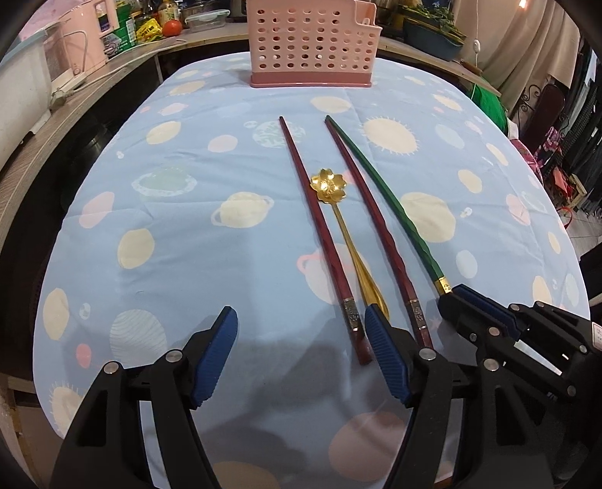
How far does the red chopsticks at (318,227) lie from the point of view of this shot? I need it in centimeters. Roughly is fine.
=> roughly 16 cm
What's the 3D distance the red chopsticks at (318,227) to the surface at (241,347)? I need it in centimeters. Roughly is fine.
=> roughly 9 cm
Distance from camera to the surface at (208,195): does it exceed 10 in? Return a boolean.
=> false
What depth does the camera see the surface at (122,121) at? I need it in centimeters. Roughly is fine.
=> roughly 42 cm
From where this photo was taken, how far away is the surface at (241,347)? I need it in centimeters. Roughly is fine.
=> roughly 12 cm
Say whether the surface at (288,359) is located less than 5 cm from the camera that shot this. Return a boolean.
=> false
